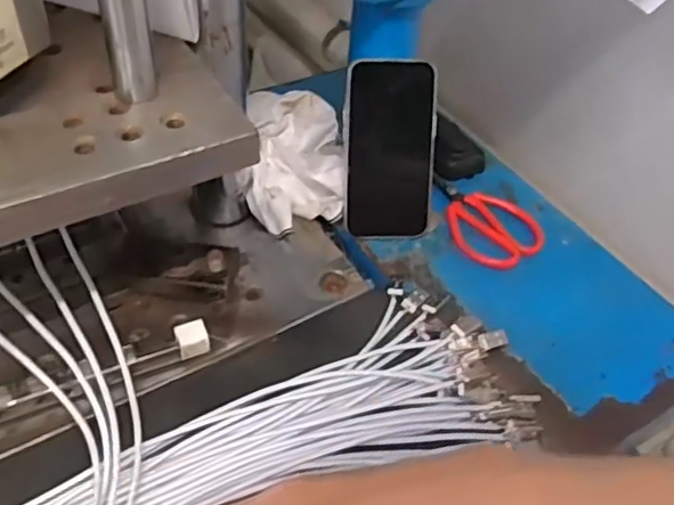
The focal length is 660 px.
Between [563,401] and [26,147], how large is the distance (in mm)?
372

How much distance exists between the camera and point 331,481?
0.884ft

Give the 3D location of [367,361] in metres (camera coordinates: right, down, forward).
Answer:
(0.022, 0.074, 0.468)

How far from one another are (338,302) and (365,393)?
8.1cm

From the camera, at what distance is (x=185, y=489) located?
398mm

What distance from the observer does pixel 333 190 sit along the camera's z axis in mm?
553

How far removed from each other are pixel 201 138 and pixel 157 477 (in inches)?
7.87

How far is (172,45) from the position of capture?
1.356 feet

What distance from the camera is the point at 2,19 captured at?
0.31m

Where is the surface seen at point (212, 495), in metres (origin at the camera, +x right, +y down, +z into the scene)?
(-0.071, 0.138, 0.399)

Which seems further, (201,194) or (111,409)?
(201,194)

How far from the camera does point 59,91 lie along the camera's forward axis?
0.38m

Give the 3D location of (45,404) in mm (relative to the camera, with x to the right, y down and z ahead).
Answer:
(-185, 95, 434)

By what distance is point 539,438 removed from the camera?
437mm

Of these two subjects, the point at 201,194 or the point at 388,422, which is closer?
the point at 388,422

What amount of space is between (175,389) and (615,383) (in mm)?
308

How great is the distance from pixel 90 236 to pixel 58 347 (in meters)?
0.09

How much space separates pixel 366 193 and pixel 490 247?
4.52 inches

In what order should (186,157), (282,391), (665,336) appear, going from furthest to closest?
1. (665,336)
2. (282,391)
3. (186,157)

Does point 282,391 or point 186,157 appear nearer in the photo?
point 186,157

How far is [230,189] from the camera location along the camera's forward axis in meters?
0.54

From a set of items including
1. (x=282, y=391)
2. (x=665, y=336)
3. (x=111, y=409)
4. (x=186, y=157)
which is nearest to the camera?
(x=186, y=157)

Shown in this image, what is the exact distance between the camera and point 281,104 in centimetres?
61.4
